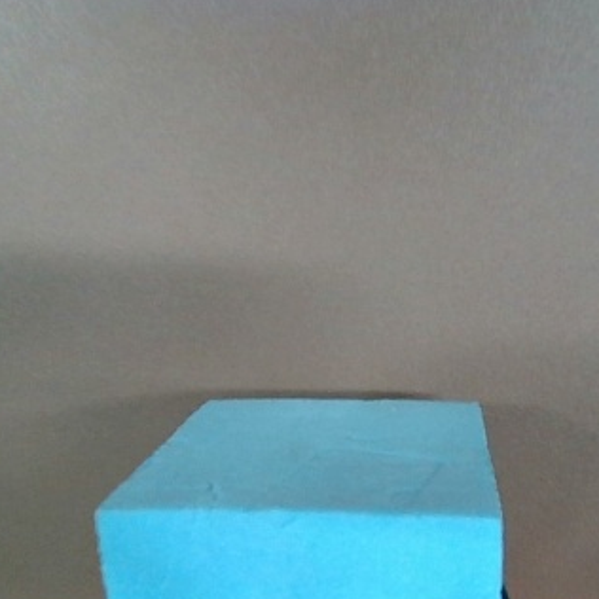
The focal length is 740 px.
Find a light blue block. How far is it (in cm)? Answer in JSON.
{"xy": [304, 548], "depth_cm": 10.8}
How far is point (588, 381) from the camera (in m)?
0.18
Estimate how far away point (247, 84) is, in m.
0.17
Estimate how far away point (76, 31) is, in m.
0.17
